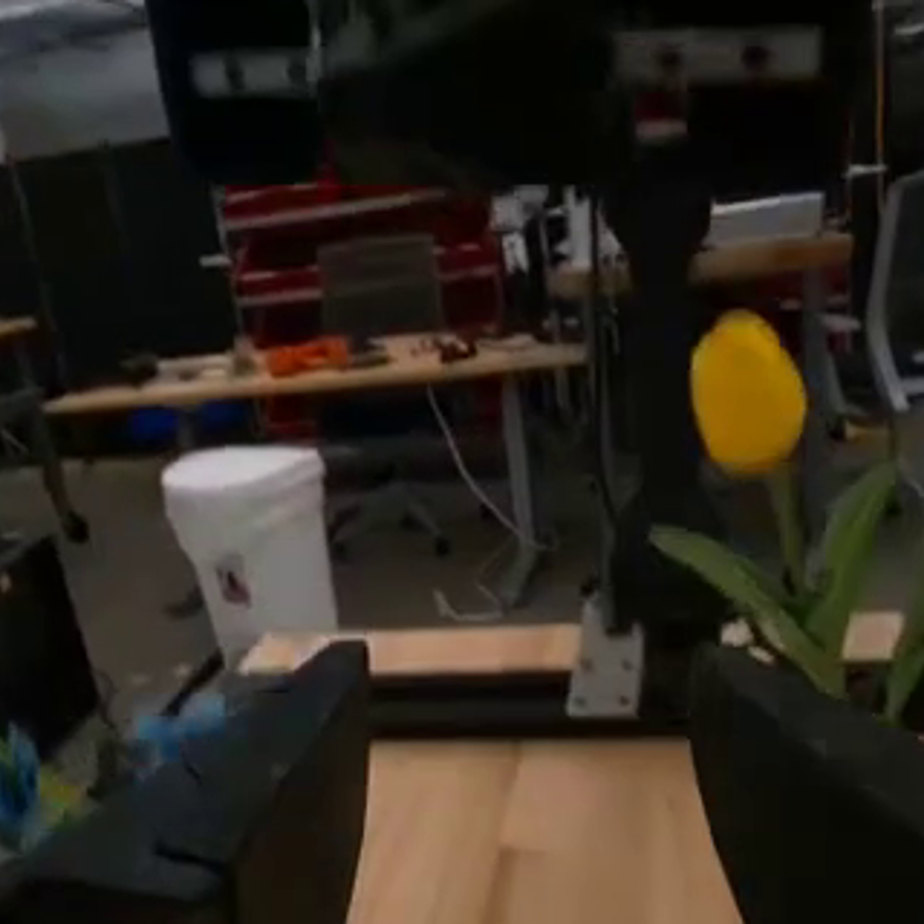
Tell me how far the end effector's fingertips are from the leaf seen at (755,602). (Unit: cm) Digits only.
25.9
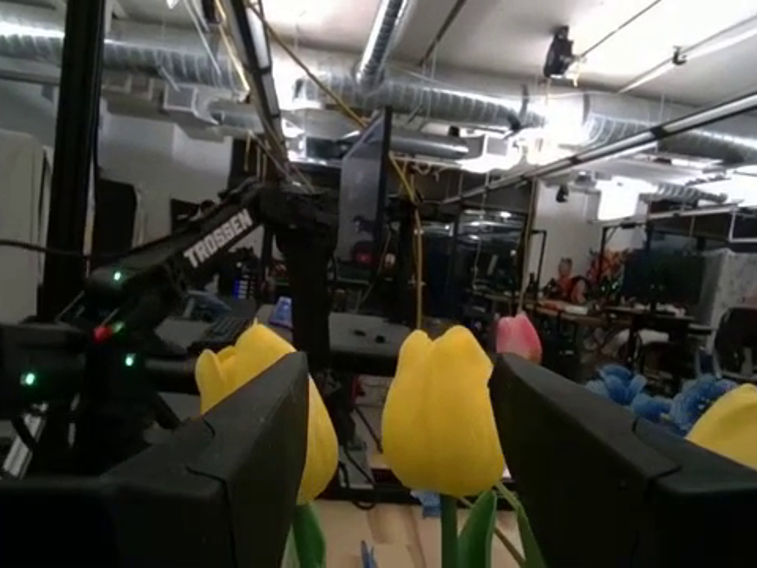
Tell me how far the end effector's fingertips are from the yellow tulip seen at (440,439). (Unit: cm) Digits only.
3.6
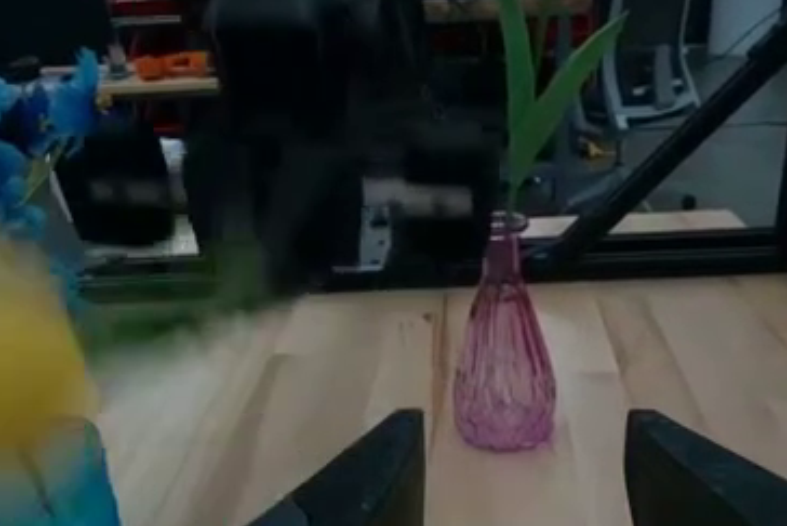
Tell me how far the end effector's fingertips are from the leaf seen at (543,115). (Unit: cm) Digits only.
28.0
